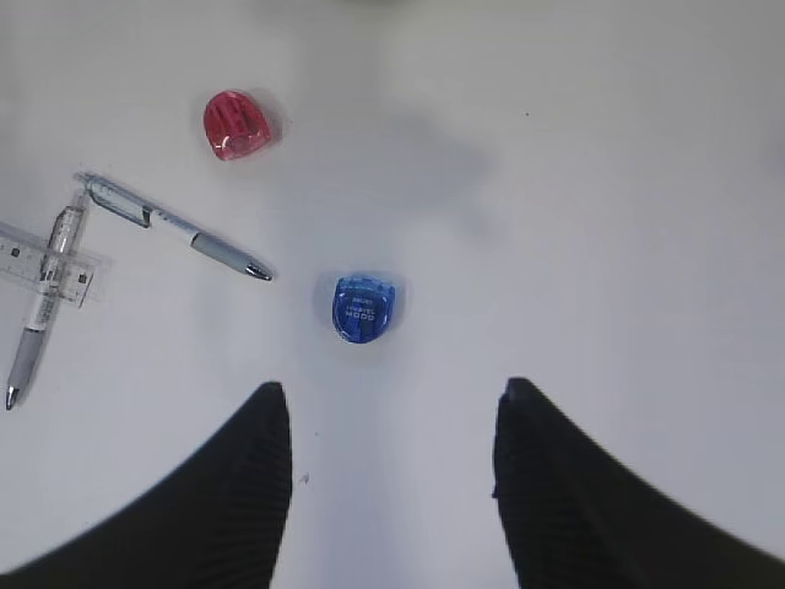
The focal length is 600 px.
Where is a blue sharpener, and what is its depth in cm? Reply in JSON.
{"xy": [364, 308], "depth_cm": 37.0}
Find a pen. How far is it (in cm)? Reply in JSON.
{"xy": [173, 226], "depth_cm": 39.5}
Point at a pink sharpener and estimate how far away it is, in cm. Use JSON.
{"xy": [234, 123], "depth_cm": 38.7}
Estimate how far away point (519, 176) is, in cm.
38.5
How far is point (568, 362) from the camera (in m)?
0.376
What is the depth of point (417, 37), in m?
0.396
